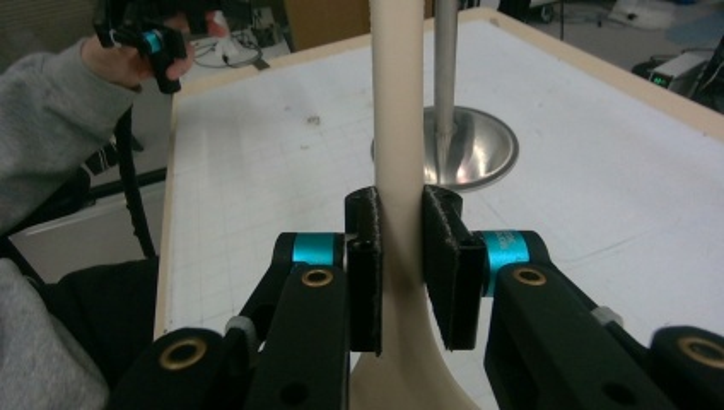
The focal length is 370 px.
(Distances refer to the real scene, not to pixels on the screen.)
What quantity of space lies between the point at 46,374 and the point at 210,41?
97.01 inches

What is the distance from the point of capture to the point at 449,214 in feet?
0.29

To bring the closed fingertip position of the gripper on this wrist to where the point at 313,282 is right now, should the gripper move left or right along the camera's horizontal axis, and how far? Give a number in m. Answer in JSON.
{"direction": "left", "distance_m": 0.017}

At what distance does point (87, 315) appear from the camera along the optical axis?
0.37 meters

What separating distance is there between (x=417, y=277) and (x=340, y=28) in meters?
2.02

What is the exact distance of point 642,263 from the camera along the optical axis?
25.8cm

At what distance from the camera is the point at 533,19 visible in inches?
87.60

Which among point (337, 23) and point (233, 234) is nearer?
point (233, 234)

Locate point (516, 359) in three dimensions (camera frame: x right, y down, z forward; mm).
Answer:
(27, 27, 63)

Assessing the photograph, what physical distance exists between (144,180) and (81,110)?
1173 mm

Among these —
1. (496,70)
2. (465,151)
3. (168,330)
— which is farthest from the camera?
(496,70)

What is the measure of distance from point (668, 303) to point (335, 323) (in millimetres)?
274

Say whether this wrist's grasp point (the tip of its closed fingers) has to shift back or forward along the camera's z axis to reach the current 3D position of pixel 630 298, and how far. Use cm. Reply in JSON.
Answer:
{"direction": "forward", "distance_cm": 12.9}

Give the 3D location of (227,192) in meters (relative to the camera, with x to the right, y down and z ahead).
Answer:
(-0.134, -0.012, 0.372)

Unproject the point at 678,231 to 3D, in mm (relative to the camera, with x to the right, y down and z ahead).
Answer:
(235, 20, 274)

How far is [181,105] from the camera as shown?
52.9 cm

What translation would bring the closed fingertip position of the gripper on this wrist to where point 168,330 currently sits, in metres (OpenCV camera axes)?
(-0.149, 0.085, 0.156)

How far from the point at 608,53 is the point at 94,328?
89.74 inches

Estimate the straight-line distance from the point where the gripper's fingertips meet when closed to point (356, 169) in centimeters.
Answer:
26.3

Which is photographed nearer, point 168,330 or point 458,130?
point 168,330

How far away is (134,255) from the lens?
1.23 m

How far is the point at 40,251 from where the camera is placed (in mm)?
1294

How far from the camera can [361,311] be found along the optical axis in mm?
77

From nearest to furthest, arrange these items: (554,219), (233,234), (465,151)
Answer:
(554,219)
(233,234)
(465,151)

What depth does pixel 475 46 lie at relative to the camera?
1.795ft

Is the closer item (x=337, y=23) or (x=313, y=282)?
(x=313, y=282)

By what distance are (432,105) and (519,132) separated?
10.7 cm
